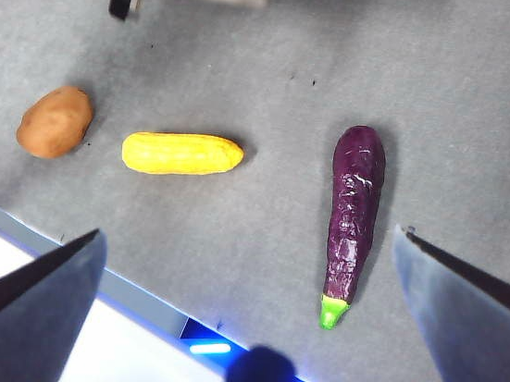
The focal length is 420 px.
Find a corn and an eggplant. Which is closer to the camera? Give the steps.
Corn: pixel (181, 154), depth ≈ 40.2 cm
Eggplant: pixel (354, 216), depth ≈ 32.9 cm
Depths: 32.9 < 40.2
Closer: eggplant
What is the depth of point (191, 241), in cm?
41.8
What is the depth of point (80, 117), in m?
0.479
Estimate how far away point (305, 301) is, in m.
0.363
